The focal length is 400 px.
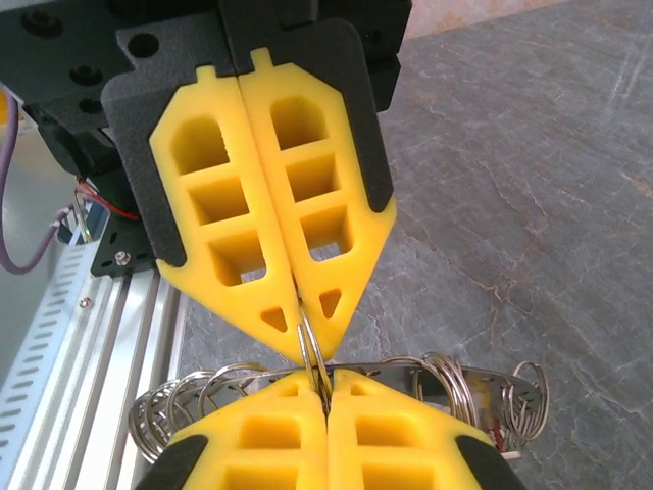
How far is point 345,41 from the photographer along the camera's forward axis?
0.275ft

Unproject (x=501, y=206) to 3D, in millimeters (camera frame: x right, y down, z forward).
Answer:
(147, -30, 342)

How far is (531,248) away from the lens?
30.9 centimetres

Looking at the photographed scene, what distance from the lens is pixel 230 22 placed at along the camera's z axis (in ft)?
0.263

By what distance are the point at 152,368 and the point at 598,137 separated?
1.455ft

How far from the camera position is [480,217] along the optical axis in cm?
33.8

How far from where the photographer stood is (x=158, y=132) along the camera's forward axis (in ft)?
0.260

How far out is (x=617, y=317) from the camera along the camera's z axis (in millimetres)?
261

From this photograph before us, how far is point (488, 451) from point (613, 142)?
0.410 m

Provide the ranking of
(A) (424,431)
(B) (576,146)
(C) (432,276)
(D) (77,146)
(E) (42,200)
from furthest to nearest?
(E) (42,200) → (B) (576,146) → (D) (77,146) → (C) (432,276) → (A) (424,431)

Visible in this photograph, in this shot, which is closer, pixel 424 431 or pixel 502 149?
pixel 424 431

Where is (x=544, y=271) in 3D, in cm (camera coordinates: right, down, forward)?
(15.8, 2.2, 29.4)

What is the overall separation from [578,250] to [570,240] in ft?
0.035

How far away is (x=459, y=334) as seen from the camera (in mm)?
274

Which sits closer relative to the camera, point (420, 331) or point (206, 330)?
point (420, 331)

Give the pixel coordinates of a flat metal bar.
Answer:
(480, 381)

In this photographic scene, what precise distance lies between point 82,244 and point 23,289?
0.216 ft

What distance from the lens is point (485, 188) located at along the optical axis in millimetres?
360
